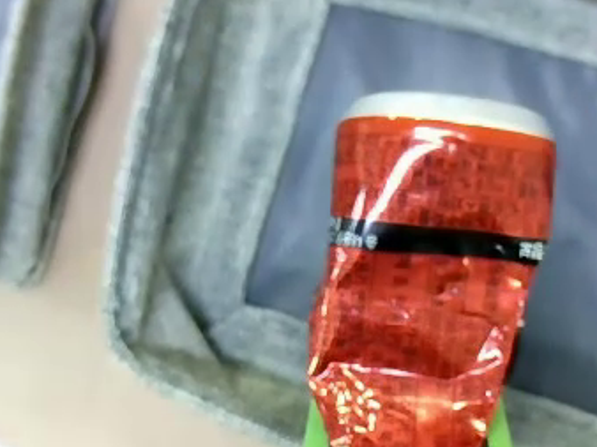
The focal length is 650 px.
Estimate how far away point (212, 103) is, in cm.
29.5
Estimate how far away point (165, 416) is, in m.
0.350
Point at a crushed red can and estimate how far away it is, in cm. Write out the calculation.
Pixel: (442, 175)
Opposite edges: (309, 357), (502, 386)
Apparent size = sqrt((502 - 309)**2 + (386 - 357)**2) = 195 px
Physical size ~ 4.2 cm
Depth = focal length * physical size / apparent size = 650 * 4.2 / 195 = 14.0 cm
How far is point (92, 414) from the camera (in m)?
0.361
